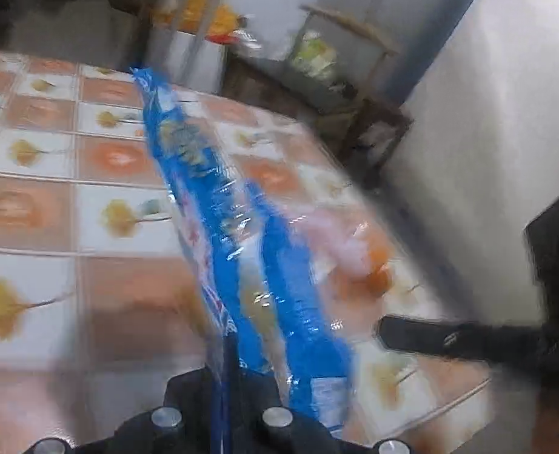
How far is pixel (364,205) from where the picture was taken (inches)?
approx. 21.4 inches
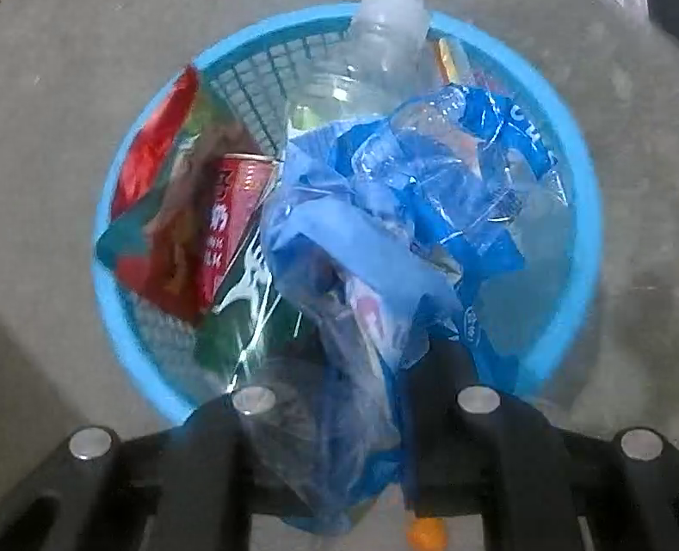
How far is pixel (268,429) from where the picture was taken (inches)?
approx. 3.5 inches
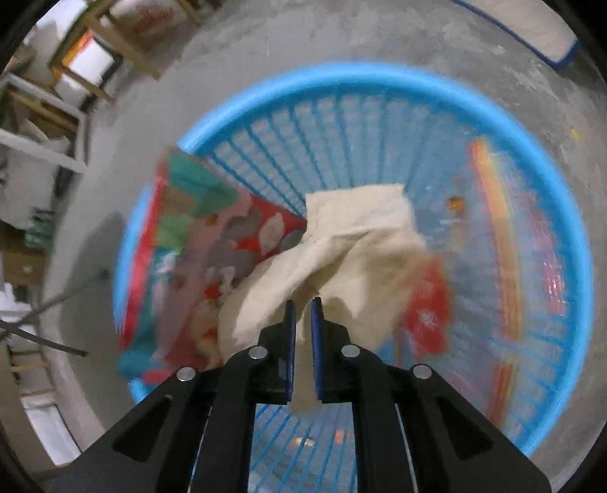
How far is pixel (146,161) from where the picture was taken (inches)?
approx. 16.8 inches
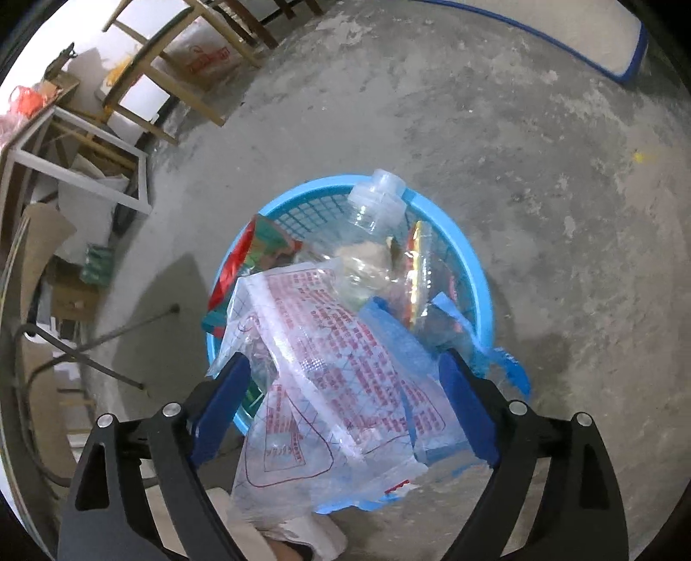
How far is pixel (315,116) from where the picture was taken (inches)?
approx. 21.0 inches
